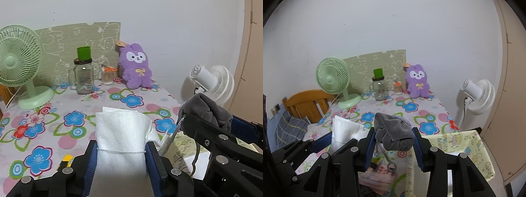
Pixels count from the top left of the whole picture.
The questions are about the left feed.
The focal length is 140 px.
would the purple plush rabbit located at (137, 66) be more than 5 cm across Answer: Yes
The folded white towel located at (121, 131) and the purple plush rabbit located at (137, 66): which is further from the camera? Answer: The purple plush rabbit
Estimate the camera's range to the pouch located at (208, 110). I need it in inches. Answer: Roughly 4.1 in
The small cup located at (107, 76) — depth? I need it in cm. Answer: Roughly 61.1 cm
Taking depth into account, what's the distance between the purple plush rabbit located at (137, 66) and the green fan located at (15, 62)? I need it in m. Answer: Roughly 0.469 m
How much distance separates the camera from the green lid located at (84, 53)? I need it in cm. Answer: Roughly 48.4 cm
